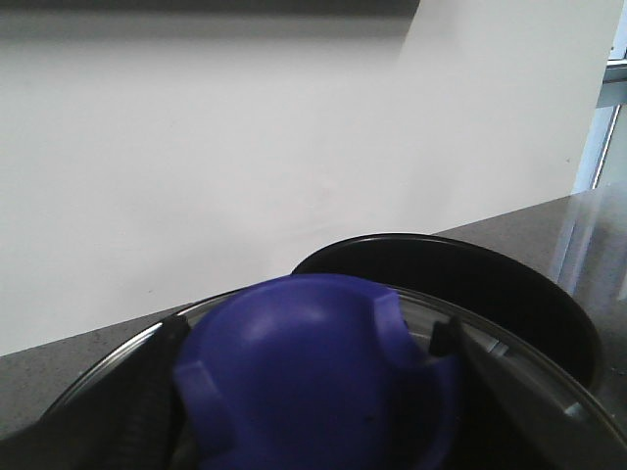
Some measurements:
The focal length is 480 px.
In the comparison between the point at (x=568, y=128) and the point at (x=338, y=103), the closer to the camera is the point at (x=338, y=103).
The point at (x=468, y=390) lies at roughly 8 centimeters from the camera.
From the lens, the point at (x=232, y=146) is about 45 centimeters away.
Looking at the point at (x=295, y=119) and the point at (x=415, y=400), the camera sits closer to the point at (x=415, y=400).
